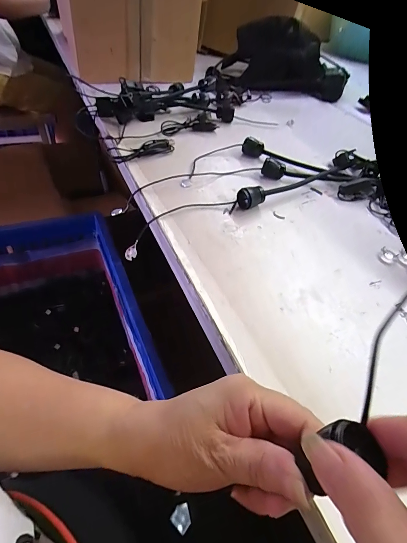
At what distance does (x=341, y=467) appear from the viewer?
12.2 centimetres

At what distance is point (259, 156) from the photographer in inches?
21.32

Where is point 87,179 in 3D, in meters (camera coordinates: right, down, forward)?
(-0.471, -0.373, 1.310)

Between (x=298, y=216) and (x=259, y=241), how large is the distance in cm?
8.3

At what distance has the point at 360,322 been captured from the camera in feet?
1.052

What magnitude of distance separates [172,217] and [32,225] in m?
0.622

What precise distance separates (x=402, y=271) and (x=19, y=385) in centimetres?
40.9

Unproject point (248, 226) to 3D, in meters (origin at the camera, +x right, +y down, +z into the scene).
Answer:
(0.058, -0.059, 0.418)

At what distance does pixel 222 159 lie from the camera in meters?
0.537

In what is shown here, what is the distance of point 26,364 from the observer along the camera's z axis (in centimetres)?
26.5

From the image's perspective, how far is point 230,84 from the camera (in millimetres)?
770

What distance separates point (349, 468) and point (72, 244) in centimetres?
93.4

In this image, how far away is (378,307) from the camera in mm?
339

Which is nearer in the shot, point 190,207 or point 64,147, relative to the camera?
point 190,207

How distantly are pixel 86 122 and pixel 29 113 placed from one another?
906mm

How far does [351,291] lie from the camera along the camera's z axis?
34.8 cm

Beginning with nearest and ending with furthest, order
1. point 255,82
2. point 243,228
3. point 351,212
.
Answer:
point 243,228
point 351,212
point 255,82

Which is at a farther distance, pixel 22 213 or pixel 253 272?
pixel 22 213

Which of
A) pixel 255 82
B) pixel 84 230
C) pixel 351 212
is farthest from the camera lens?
pixel 84 230

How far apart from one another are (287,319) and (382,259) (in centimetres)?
16.9

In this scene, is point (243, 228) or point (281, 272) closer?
point (281, 272)

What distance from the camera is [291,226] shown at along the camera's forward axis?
421 mm

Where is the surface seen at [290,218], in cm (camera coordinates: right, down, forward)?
(11.6, -7.0, 43.2)
